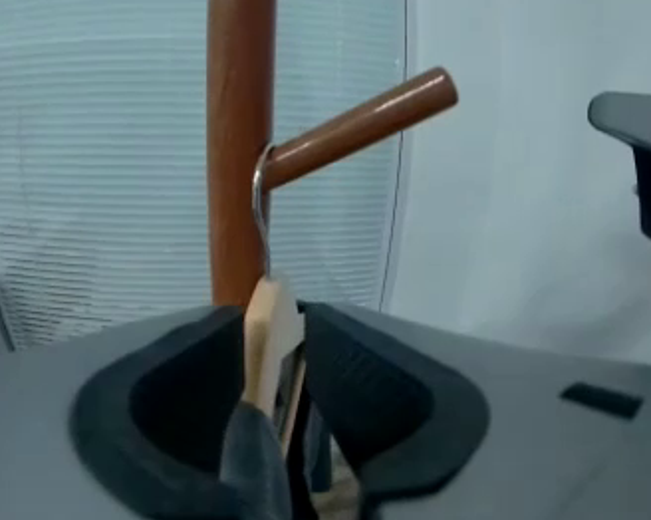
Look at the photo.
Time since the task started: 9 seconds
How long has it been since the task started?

It has been 9 seconds since the task started.

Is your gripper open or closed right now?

My gripper is mostly closed, with a pale wooden hanger between its dark jaws.

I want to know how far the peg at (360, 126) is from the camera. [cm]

around 9.8 cm

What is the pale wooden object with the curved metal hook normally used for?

It is a hanger, normally used for hanging up clothes.

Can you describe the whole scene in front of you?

I see a brown wooden post with a slanted peg, and a hanger's metal hook is looped over the peg. The pale wooden part of the hanger is between my dark gripper jaws, with some dark fabric below. Behind the post are pale horizontal blinds, with a plain light wall to the right.

